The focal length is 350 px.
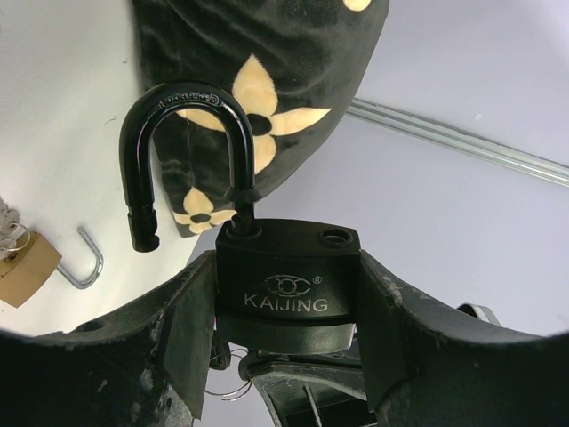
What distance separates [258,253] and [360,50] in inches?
12.26

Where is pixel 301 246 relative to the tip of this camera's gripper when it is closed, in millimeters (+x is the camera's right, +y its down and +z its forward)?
(7, -7, -23)

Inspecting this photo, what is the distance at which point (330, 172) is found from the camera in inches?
31.18

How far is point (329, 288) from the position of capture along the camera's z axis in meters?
0.13

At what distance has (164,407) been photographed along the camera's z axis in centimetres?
8.0

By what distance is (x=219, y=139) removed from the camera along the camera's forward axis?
401 mm

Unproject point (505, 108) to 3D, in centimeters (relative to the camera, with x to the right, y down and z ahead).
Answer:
(42.1, -20.3, 67.1)

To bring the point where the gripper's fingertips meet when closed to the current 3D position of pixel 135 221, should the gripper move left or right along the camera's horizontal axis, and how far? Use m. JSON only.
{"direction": "left", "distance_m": 0.048}

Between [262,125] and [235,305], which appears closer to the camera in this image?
[235,305]

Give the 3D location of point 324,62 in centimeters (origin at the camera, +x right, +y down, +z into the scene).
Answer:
(3.3, -14.5, 33.4)

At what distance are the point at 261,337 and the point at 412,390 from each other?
2.74 inches

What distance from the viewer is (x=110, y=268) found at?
0.44 meters

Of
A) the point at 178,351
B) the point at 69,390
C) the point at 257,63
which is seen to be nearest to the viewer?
the point at 69,390

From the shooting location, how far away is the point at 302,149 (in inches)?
18.24

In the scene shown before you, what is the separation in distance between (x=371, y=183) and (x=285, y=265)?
68.8 centimetres

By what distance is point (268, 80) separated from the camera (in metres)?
0.33

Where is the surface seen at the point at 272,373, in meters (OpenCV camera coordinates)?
(-0.009, 0.078, 0.169)

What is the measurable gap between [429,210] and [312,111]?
47.0cm

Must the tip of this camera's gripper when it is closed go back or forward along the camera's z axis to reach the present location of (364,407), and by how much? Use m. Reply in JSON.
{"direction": "forward", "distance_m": 0.060}

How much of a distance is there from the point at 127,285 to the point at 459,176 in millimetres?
699

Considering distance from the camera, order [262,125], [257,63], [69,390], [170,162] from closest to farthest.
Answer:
[69,390], [257,63], [262,125], [170,162]

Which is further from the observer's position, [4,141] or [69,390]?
[4,141]

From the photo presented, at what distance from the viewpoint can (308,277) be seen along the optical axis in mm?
123

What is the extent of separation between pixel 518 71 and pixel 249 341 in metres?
0.67

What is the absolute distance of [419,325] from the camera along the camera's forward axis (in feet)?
0.24

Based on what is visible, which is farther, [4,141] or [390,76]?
[390,76]

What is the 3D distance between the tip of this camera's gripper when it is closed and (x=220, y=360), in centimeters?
7.9
